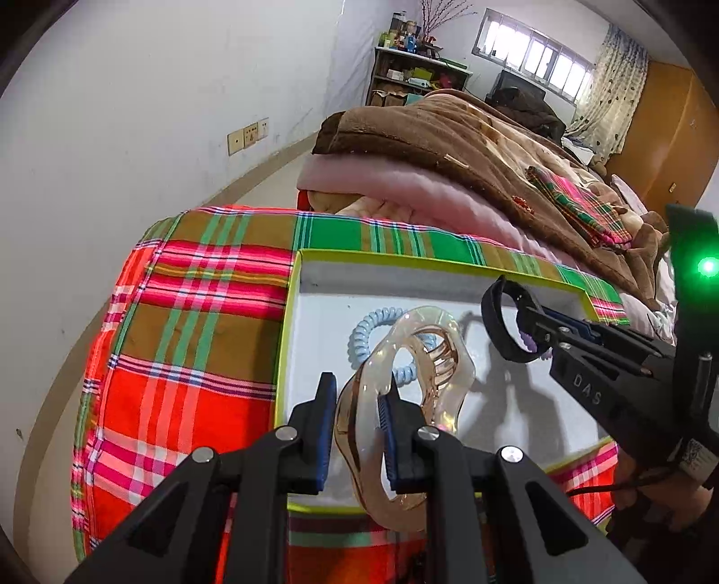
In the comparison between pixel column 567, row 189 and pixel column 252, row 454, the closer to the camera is pixel column 252, row 454.
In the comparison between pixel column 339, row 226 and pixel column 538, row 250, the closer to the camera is pixel column 339, row 226.
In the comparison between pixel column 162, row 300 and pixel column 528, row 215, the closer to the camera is pixel column 162, row 300.
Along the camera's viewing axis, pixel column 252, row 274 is 194mm out.
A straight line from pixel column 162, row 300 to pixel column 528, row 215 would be 508mm long.
